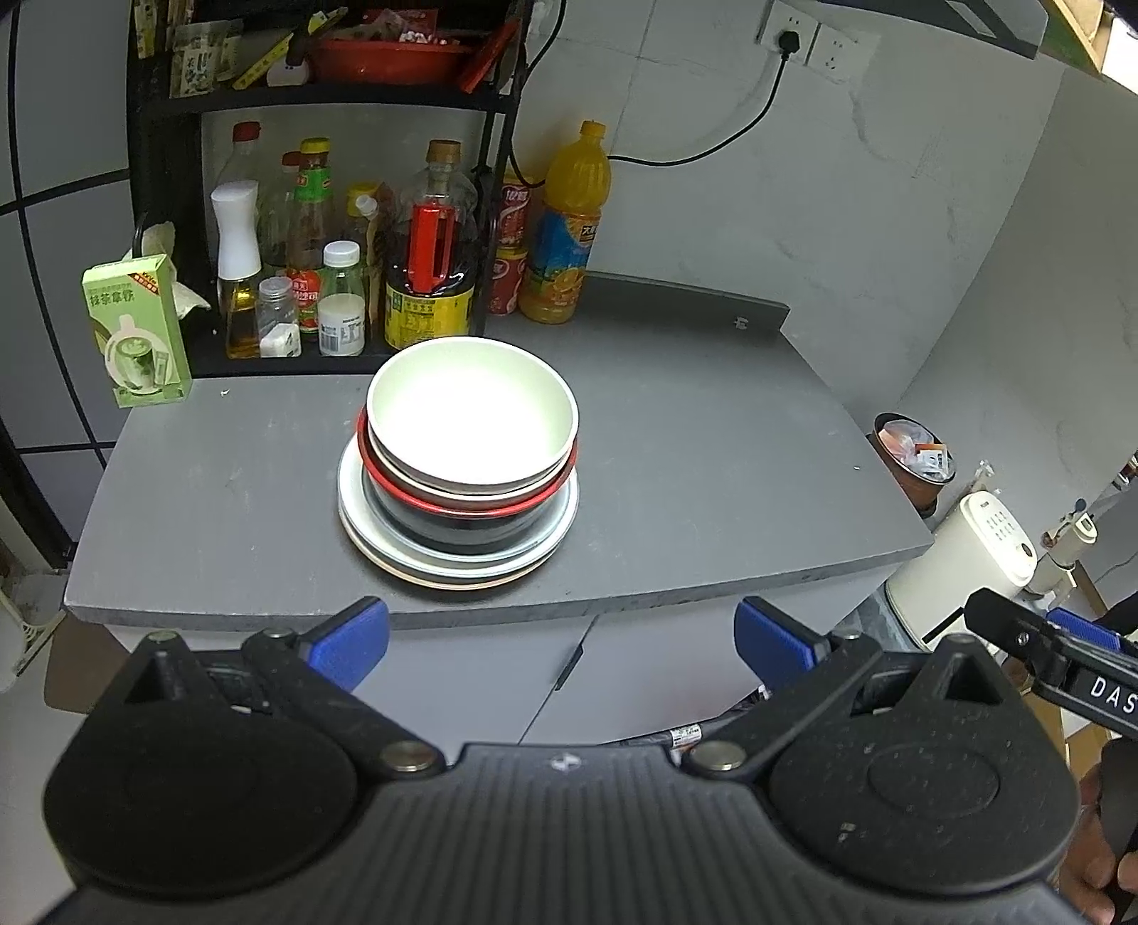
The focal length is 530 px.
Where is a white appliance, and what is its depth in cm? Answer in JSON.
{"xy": [981, 547], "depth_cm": 64.1}
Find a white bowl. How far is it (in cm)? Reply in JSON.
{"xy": [471, 415], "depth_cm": 39.0}
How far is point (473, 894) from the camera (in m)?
0.038
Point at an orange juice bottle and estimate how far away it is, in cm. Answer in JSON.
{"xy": [578, 178], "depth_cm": 56.0}
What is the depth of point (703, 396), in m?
0.672
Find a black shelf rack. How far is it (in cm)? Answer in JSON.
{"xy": [163, 155], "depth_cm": 40.7}
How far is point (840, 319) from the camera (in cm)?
92.5
